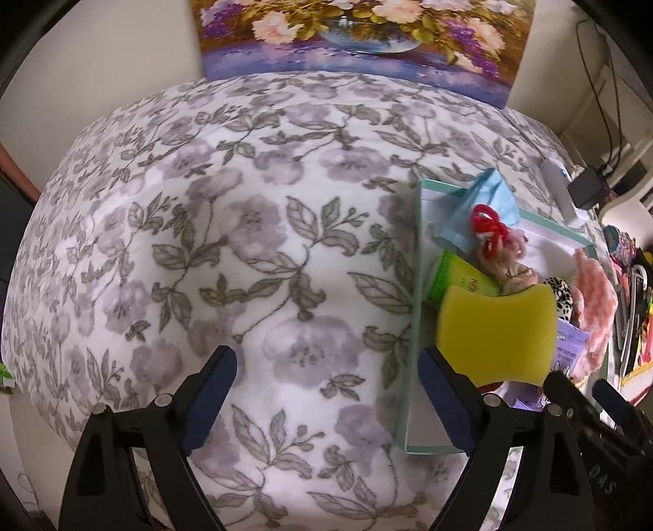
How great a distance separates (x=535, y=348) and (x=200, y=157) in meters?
0.38

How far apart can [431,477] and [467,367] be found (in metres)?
0.11

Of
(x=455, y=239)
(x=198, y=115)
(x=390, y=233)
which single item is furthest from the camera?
(x=198, y=115)

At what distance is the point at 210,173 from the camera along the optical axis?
249 mm

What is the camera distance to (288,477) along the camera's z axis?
0.15 m

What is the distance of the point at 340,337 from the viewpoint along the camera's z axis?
19.3cm

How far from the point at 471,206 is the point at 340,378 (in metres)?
0.18

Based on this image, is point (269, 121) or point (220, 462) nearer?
point (220, 462)

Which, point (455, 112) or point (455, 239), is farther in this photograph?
point (455, 112)

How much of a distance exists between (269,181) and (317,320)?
5.95 inches

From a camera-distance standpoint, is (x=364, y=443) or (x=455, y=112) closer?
(x=364, y=443)

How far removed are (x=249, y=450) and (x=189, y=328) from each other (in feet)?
0.38

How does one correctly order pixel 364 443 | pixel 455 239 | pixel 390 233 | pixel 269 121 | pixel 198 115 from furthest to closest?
pixel 198 115
pixel 269 121
pixel 390 233
pixel 455 239
pixel 364 443

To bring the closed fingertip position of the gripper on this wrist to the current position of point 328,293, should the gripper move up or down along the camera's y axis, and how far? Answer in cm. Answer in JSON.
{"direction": "up", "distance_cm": 2.4}

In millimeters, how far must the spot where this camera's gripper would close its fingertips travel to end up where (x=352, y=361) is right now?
66

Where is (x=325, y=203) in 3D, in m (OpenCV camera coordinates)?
(0.000, -0.073, 0.231)

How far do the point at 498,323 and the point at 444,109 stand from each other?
334 millimetres

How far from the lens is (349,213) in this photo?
228 mm

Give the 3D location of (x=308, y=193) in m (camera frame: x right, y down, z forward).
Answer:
(-0.016, -0.086, 0.235)

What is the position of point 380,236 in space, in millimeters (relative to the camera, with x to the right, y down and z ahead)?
(49, -40, 220)

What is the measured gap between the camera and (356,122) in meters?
0.27

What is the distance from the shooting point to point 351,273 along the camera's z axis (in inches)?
8.23

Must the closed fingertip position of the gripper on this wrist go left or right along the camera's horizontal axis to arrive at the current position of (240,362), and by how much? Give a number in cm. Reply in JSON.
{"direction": "left", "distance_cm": 6.8}

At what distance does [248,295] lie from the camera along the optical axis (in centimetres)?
20.3

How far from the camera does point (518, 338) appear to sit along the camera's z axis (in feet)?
0.41

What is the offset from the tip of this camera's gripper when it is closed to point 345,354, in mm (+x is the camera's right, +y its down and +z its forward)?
(15, 22, 58)

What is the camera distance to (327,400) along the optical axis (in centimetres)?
17.7
